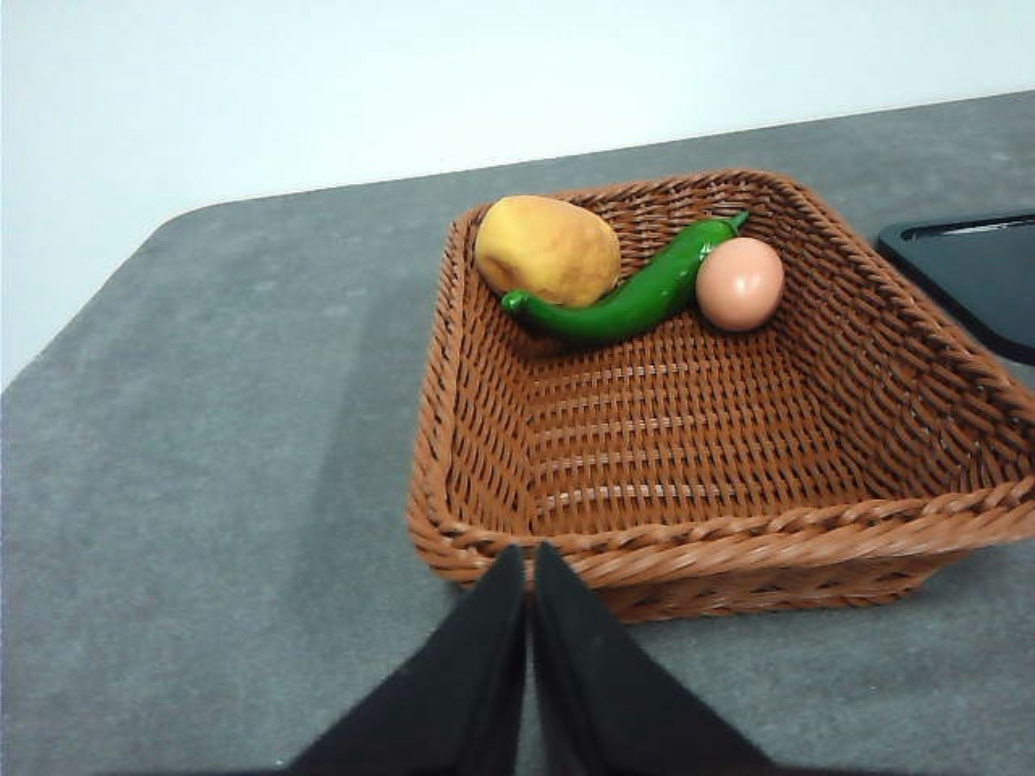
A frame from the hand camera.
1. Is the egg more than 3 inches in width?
No.
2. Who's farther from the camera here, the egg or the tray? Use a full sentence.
Between the tray and the egg, the one that lies farther from the camera is the tray.
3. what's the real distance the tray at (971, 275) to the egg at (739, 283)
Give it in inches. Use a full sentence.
The egg lies at a distance from the tray of about 6.3 inches.
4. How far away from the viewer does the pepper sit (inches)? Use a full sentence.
The pepper has a depth from the camera of 14.8 inches.
